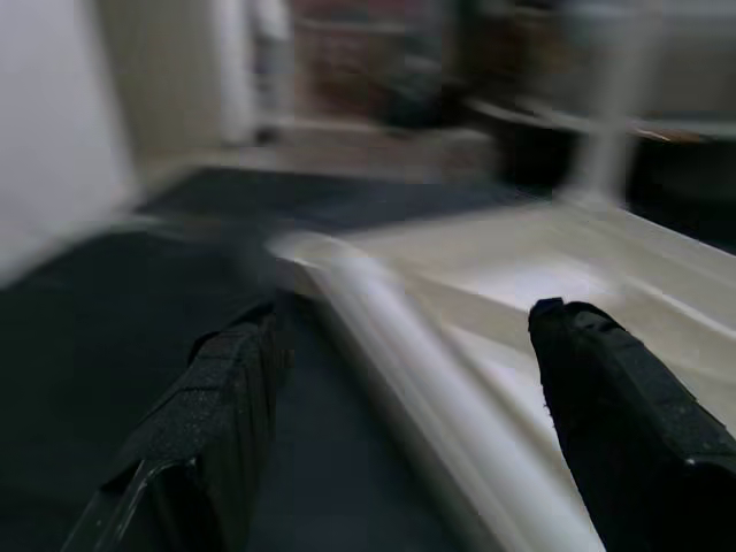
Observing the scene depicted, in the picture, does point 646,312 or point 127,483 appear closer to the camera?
point 127,483

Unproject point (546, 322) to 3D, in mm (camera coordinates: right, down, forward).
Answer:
(37, 11, 97)

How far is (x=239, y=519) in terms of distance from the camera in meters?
0.070

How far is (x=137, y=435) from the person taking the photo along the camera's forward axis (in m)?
0.063

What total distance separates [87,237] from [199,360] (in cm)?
47.8

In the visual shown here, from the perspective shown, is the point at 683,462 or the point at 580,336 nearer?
the point at 683,462

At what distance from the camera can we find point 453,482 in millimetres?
220

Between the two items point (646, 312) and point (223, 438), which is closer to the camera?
point (223, 438)

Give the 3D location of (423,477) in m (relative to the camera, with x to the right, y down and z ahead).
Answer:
(0.028, 0.102, 0.231)

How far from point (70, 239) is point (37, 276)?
7.2 cm

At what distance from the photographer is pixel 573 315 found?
89 millimetres

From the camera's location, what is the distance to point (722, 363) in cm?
28.5

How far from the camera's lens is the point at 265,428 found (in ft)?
0.280

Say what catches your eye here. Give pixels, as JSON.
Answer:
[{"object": "loose cream leg", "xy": [403, 381]}]

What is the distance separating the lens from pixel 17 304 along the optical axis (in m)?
0.372

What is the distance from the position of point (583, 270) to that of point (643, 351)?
1.211 feet

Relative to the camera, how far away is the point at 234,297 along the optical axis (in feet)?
1.237

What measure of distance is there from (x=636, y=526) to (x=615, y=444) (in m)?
0.011
